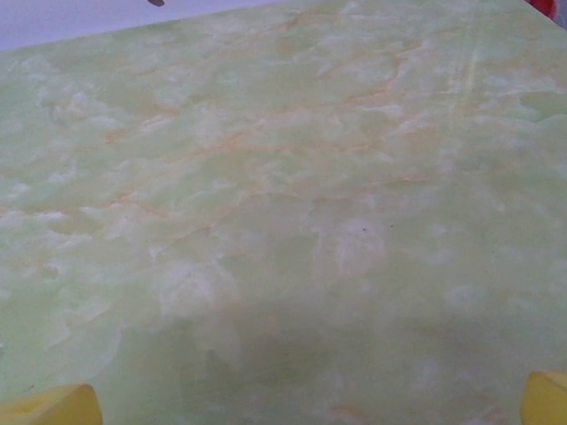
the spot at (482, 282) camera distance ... 17.1 cm.
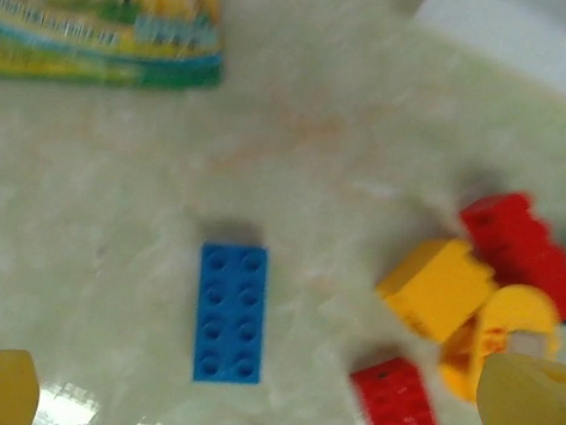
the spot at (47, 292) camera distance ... 22.7 cm.
